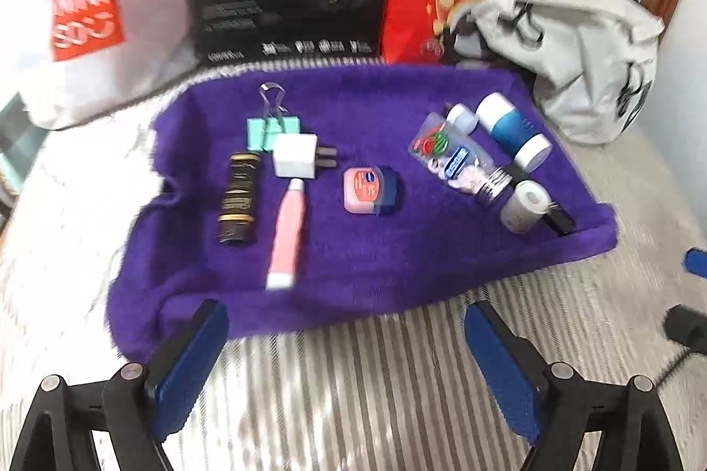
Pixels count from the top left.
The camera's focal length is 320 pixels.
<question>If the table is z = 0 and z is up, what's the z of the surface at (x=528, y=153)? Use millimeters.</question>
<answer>32 mm</answer>
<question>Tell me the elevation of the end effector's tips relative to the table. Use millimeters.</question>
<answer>65 mm</answer>
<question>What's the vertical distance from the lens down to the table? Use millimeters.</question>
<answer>192 mm</answer>
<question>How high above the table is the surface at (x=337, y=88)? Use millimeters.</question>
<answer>23 mm</answer>
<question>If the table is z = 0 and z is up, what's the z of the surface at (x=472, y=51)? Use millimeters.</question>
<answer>35 mm</answer>
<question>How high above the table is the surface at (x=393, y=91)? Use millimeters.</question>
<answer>18 mm</answer>
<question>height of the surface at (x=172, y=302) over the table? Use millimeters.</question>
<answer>39 mm</answer>
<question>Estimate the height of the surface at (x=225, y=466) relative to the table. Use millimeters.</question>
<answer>0 mm</answer>
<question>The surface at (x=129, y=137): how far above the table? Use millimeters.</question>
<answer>0 mm</answer>
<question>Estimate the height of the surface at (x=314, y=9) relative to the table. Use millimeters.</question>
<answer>70 mm</answer>
